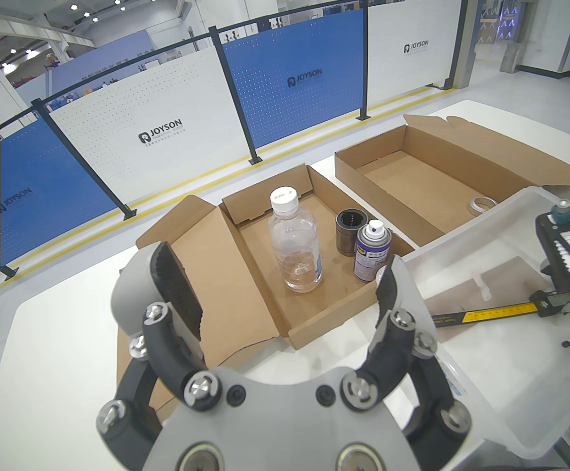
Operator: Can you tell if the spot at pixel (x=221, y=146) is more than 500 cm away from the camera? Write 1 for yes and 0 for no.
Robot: 0
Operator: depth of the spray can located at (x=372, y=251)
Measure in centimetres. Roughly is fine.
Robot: around 28 cm
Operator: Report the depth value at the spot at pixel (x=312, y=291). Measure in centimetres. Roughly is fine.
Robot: around 35 cm
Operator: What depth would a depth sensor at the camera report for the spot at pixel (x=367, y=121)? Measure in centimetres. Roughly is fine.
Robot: around 247 cm
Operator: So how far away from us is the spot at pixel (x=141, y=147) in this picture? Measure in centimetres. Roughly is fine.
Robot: around 195 cm
